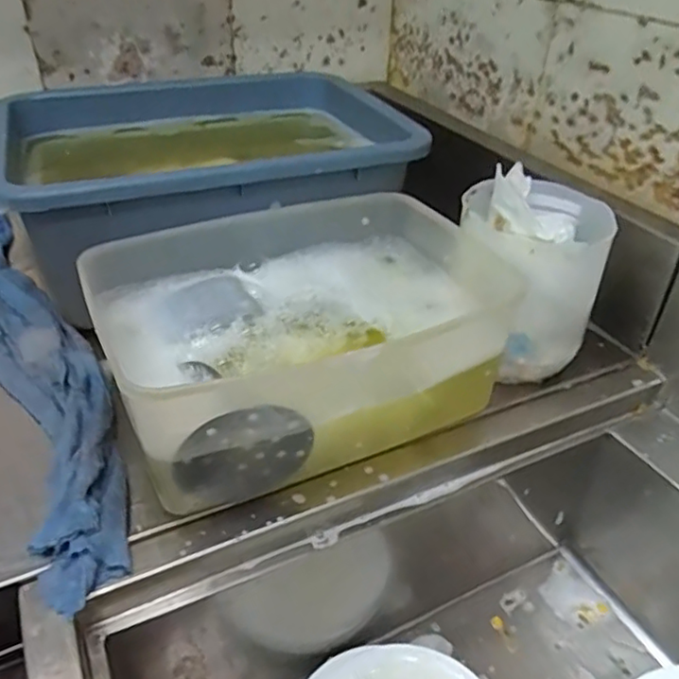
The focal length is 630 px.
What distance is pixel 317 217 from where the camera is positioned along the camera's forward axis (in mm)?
701

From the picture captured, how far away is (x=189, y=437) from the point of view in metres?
0.472

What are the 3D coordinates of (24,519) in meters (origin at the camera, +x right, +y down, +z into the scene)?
(-0.263, 0.150, 0.522)

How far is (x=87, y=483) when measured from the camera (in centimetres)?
53.4

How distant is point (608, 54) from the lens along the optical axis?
2.406 ft

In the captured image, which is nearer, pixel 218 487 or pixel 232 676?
pixel 218 487

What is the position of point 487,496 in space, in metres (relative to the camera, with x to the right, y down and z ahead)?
(0.169, 0.179, 0.716)

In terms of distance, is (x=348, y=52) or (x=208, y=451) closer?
(x=208, y=451)

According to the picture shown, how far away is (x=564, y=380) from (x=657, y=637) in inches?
12.47

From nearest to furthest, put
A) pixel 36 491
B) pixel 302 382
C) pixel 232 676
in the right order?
pixel 302 382 → pixel 36 491 → pixel 232 676

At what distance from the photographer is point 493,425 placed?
638 mm

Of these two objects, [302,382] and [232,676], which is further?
[232,676]

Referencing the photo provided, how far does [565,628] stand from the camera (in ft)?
2.325

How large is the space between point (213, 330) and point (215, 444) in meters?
0.147

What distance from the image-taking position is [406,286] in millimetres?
678

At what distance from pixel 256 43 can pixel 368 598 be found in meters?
0.863

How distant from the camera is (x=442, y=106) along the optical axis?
1.046m

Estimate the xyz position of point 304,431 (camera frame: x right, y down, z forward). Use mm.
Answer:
(-29, 75, 510)

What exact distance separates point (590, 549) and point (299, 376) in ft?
1.684

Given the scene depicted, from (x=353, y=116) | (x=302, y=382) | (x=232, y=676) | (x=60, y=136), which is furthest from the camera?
(x=353, y=116)

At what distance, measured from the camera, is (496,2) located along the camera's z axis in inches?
34.34

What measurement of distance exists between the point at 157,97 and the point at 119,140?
0.108m

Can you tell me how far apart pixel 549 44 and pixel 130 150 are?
23.62 inches
